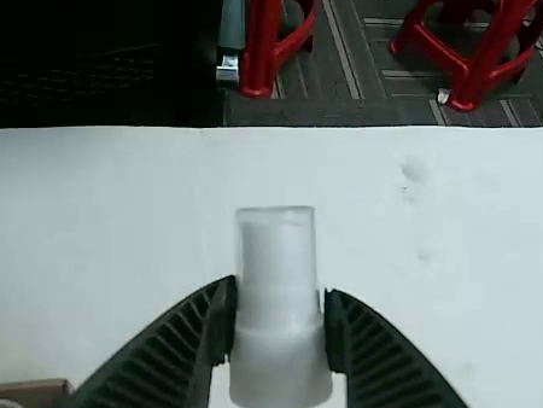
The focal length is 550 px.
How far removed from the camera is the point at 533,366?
1.423ft

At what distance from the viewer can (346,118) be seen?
161.2cm

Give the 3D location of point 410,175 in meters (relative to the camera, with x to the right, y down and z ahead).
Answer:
(0.134, -0.027, 0.523)

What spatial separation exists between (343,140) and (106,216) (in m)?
0.234

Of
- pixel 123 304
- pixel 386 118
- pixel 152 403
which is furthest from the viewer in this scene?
pixel 386 118

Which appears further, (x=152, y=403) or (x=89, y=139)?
(x=89, y=139)

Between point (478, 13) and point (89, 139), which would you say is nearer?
point (89, 139)

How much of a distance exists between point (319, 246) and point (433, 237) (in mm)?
107

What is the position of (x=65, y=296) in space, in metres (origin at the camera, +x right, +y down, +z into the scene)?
(-0.157, 0.071, 0.421)

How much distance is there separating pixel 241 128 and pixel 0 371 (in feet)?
0.944

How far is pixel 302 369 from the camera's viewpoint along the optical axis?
13.1 centimetres

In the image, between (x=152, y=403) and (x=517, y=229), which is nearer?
(x=152, y=403)

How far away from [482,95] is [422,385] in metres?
1.720

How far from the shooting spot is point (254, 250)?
0.431ft

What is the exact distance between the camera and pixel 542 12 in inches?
64.03

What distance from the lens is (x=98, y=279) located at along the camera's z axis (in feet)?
1.413

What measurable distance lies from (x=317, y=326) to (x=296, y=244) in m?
0.021

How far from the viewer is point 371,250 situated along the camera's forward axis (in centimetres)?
47.4

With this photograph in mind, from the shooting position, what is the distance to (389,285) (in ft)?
1.500

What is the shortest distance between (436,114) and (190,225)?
1.368 metres

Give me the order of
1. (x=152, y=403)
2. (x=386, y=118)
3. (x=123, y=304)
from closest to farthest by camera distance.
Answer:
(x=152, y=403) → (x=123, y=304) → (x=386, y=118)

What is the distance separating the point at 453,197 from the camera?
0.516 metres

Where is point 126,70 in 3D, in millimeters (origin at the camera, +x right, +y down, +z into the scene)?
(-152, -140, 582)
